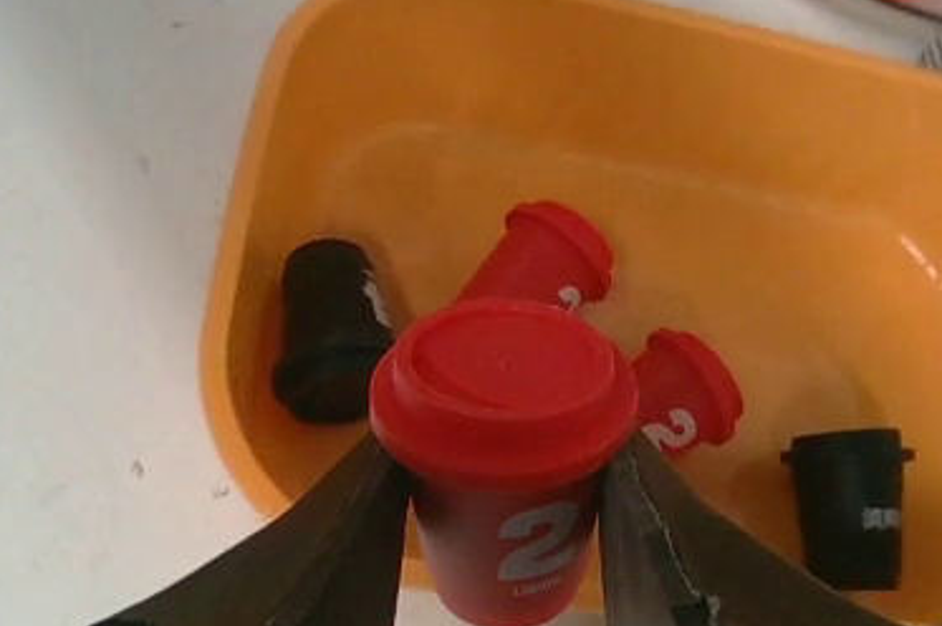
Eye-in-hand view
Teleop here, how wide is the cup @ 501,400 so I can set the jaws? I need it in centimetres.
Roughly 3.2 centimetres.

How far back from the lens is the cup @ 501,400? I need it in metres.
I'd estimate 0.128 metres.

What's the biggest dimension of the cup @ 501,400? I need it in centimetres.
I'd say 4.6 centimetres.

